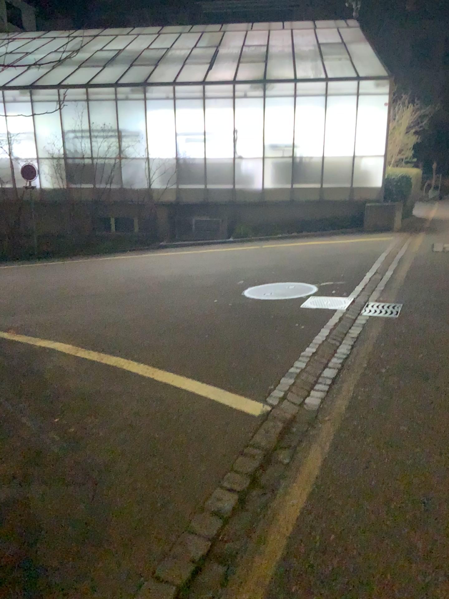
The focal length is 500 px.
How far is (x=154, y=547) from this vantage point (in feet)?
6.68

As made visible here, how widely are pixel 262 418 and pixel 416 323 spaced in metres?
2.47

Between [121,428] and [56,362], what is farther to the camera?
[56,362]

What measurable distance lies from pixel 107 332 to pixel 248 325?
54.3 inches

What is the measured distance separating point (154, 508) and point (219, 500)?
0.30 metres

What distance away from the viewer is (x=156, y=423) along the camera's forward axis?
3008 millimetres

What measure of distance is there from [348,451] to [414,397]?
0.87 meters

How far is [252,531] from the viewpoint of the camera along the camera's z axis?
7.04ft

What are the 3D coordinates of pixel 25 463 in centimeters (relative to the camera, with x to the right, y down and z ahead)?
(-103, 88, 258)

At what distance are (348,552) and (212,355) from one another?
2.32 metres

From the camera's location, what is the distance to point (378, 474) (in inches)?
98.4

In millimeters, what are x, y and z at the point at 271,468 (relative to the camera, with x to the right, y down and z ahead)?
(249, 912, 2596)

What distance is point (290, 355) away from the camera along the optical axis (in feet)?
13.5

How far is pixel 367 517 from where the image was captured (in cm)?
220

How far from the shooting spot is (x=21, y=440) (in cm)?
282

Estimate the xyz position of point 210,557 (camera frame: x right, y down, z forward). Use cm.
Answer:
(-5, 106, 200)

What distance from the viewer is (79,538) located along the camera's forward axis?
81.7 inches

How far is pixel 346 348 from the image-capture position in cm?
428

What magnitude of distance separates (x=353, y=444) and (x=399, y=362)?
4.54ft
